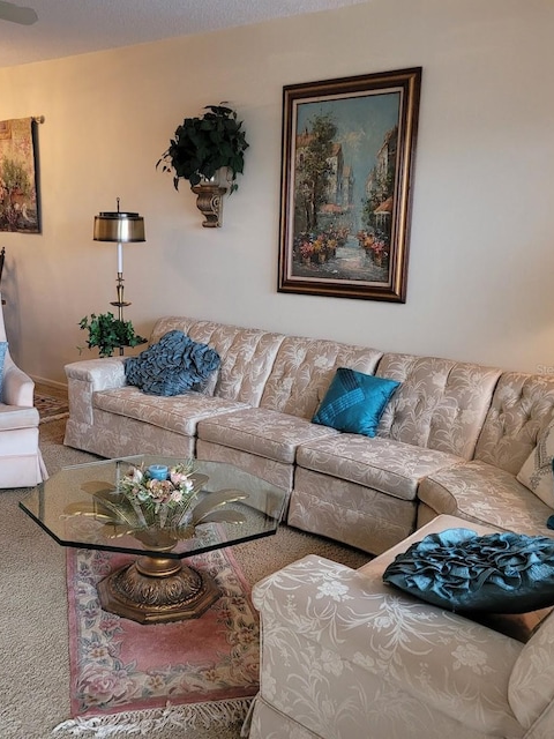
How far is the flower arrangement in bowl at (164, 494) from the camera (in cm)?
240.6
